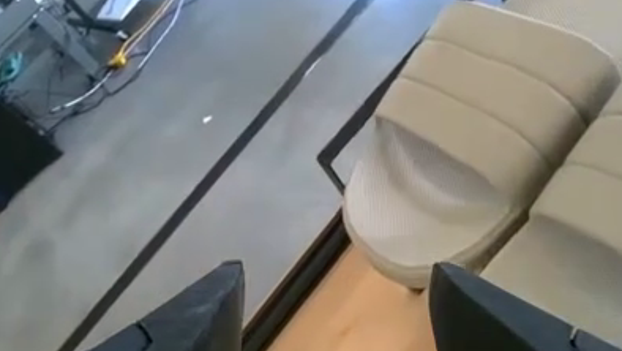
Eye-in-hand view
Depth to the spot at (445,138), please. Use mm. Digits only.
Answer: 238
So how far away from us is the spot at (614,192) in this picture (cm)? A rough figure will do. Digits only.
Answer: 19
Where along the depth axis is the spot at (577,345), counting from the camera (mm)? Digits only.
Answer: 70
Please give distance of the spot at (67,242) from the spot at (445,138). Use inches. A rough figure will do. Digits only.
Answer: 84
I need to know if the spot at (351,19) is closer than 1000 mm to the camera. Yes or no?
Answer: no
